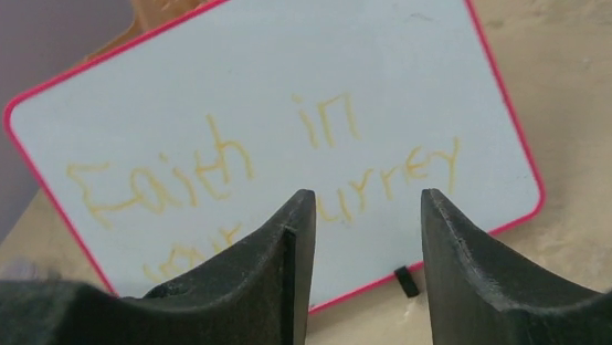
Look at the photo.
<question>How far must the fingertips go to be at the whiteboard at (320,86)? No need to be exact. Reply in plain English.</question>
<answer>Something like 29 centimetres.</answer>
